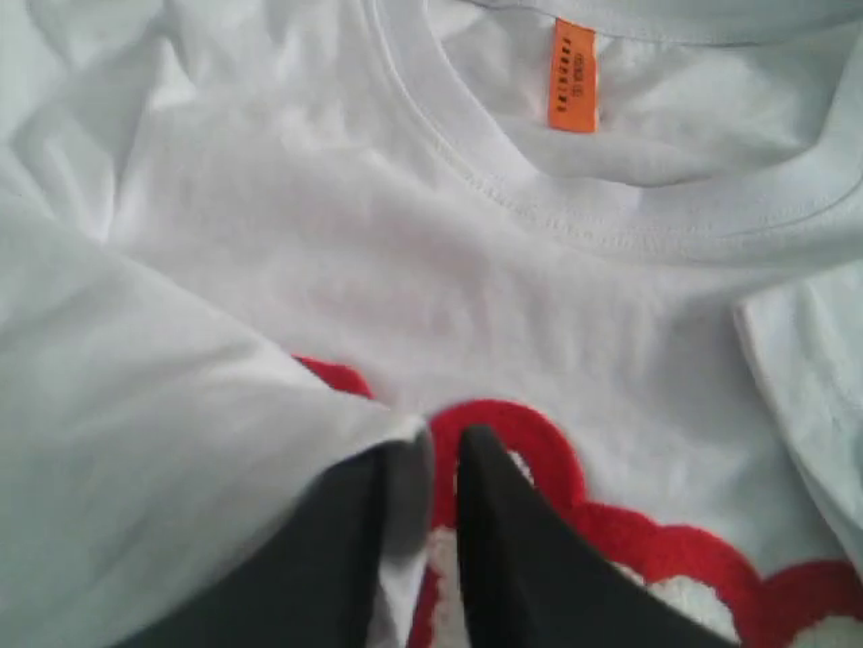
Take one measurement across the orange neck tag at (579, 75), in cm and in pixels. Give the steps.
Actual size ≈ 1.6 cm
Edges: (549, 75), (598, 75)
Apparent size = 598 - 549 = 49 px
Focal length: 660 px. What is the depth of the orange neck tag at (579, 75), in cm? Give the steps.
Distance = focal length * actual size / apparent size = 660 * 1.6 / 49 = 21.6 cm
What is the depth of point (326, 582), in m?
0.070
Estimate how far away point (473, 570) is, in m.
0.097
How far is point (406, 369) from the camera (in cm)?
16.5
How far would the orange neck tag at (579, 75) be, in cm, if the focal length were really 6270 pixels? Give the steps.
Distance = focal length * actual size / apparent size = 6270 * 1.6 / 49 = 204.7 cm
